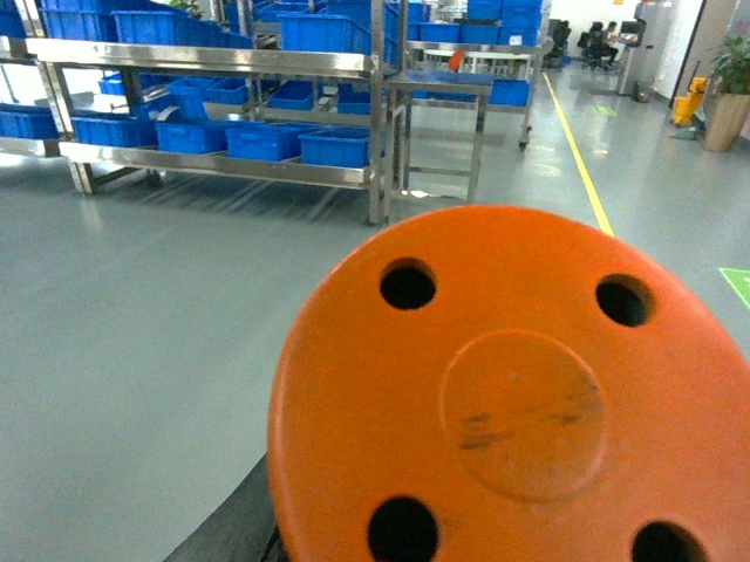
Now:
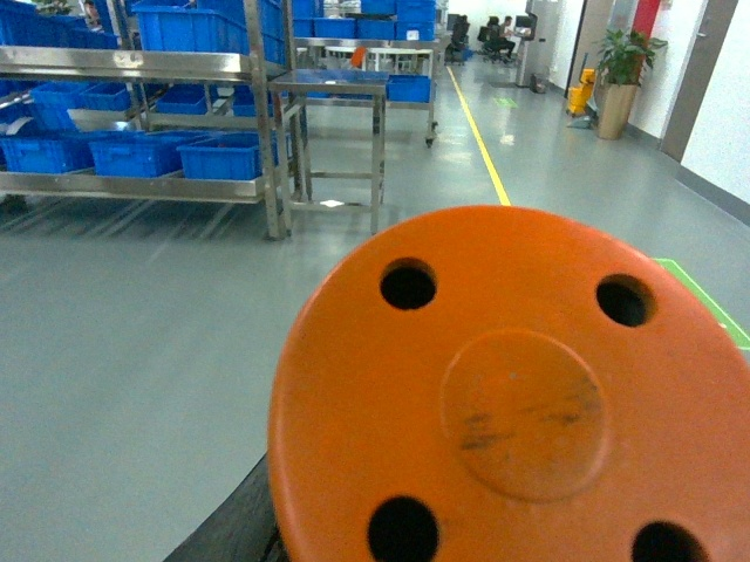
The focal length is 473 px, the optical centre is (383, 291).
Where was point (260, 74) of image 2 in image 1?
[379, 73]
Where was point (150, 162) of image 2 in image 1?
[274, 148]
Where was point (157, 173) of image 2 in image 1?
[279, 158]
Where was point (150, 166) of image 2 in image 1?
[274, 152]
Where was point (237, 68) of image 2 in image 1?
[360, 67]
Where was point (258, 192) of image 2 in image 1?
[364, 180]
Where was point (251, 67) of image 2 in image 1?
[371, 66]
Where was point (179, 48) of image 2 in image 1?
[312, 48]
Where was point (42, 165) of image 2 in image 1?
[185, 147]
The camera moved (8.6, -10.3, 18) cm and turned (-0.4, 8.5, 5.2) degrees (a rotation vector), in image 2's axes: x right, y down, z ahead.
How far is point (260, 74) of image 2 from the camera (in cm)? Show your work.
In image 1: (379, 73)
Lens distortion: small
Without the rotation = (379, 73) rotated by (0.4, -8.5, -5.2) degrees = (288, 70)
Parallax in x = 288 - 260 = 28 px
Pixels from centre = 288 - 383 = -95 px
Depth = (focal length × move right - pixels from centre × move ahead) / parallax = (473 × 8.6 - (-95) × 18) / 28 = (4067.8 - (-1710)) / 28 = 5777.8 / 28 = 206.3 cm
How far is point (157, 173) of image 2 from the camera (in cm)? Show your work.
In image 1: (279, 158)
Lens distortion: small
Without the rotation = (279, 158) rotated by (0.4, -8.5, -5.2) degrees = (190, 162)
Parallax in x = 190 - 157 = 33 px
Pixels from centre = 190 - 383 = -193 px
Depth = (focal length × move right - pixels from centre × move ahead) / parallax = (473 × 8.6 - (-193) × 18) / 33 = (4067.8 - (-3474)) / 33 = 7541.8 / 33 = 228.5 cm
